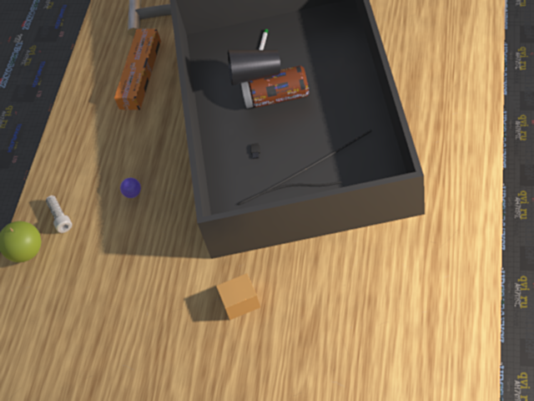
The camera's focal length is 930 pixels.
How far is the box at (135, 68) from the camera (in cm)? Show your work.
True size ≈ 5.6 cm
Endpoints: (125, 65), (151, 73)
Size in pixels = √((151 - 125)² + (73 - 65)²) = 27 px
Depth = focal length · true size / size in pixels = 930 · 5.6 / 27 = 192.9 cm
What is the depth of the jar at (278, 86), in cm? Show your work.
True size ≈ 12.9 cm
Endpoints: (243, 94), (307, 80)
Size in pixels = √((307 - 243)² + (94 - 80)²) = 66 px
Depth = focal length · true size / size in pixels = 930 · 12.9 / 66 = 181.8 cm
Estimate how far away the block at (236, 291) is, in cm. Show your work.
True size ≈ 6.3 cm
Endpoints: (232, 280), (245, 313)
Size in pixels = √((245 - 232)² + (313 - 280)²) = 35 px
Depth = focal length · true size / size in pixels = 930 · 6.3 / 35 = 167.4 cm
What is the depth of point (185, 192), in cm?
181.1
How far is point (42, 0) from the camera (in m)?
3.56
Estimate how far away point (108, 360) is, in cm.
162.6
